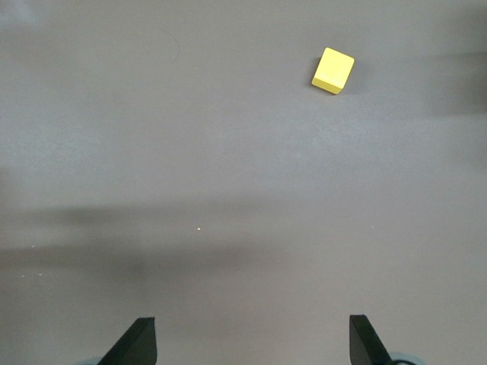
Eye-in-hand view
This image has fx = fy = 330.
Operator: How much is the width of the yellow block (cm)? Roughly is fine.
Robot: 5
